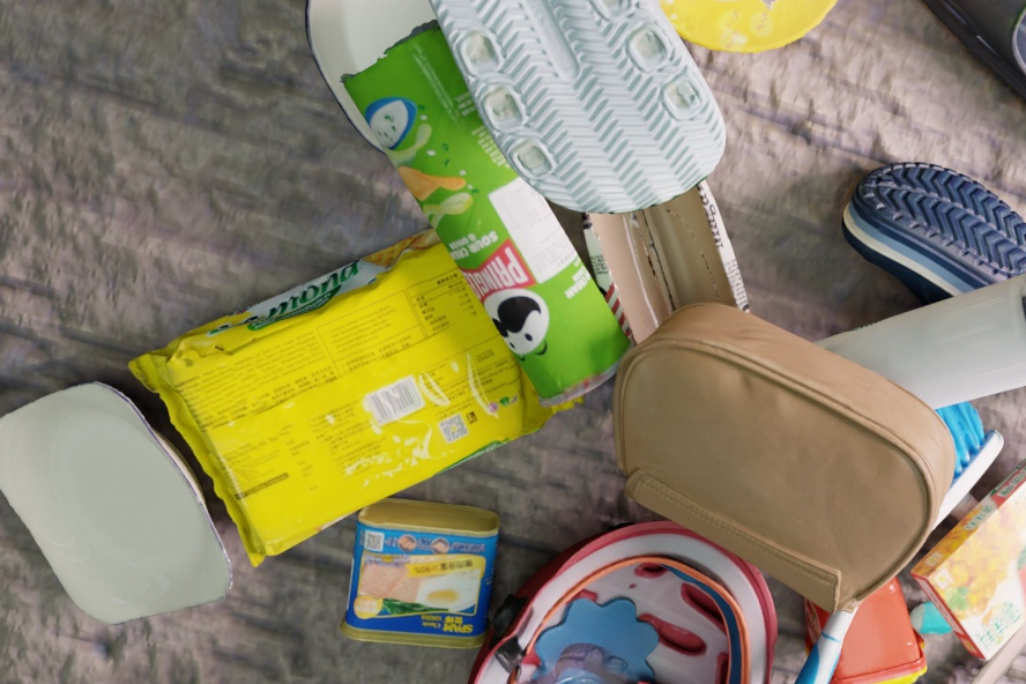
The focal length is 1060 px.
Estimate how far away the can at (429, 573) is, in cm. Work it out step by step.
Edges: (429, 501), (411, 645)
True size across the line of sight ≈ 10.1 cm
Size in pixels = sqrt((429 - 411)^2 + (645 - 501)^2) = 145 px
Distance = focal length * true size / size in pixels = 1060 * 10.1 / 145 = 73.8 cm
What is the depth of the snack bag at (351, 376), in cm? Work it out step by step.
Edges: (131, 362), (571, 405)
True size across the line of sight ≈ 28.8 cm
Size in pixels = sqrt((571 - 131)^2 + (405 - 362)^2) = 442 px
Distance = focal length * true size / size in pixels = 1060 * 28.8 / 442 = 69.1 cm
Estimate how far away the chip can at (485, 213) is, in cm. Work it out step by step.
Edges: (387, 52), (595, 387)
True size across the line of sight ≈ 24.3 cm
Size in pixels = sqrt((595 - 387)^2 + (387 - 52)^2) = 394 px
Distance = focal length * true size / size in pixels = 1060 * 24.3 / 394 = 65.4 cm
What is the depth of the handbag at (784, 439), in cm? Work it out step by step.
Edges: (622, 361), (929, 536)
True size across the line of sight ≈ 21.7 cm
Size in pixels = sqrt((929 - 622)^2 + (536 - 361)^2) = 353 px
Distance = focal length * true size / size in pixels = 1060 * 21.7 / 353 = 65.2 cm
